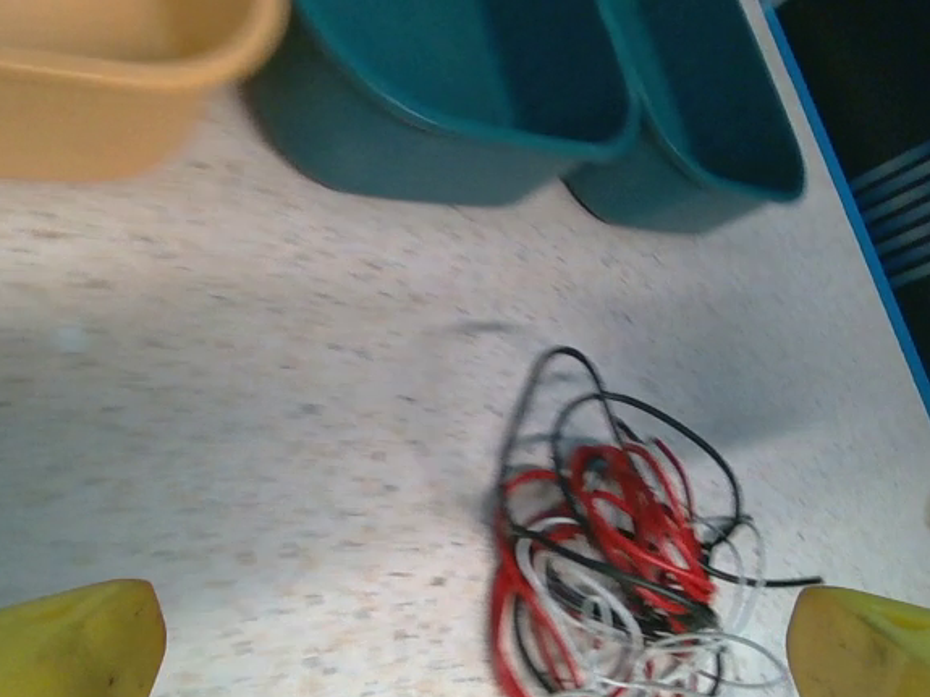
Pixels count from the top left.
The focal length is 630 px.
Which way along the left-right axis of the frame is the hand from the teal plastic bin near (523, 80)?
Left

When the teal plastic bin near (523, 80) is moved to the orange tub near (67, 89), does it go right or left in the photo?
Left

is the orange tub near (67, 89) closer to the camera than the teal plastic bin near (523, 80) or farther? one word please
Closer

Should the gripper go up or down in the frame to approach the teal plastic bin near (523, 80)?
Up

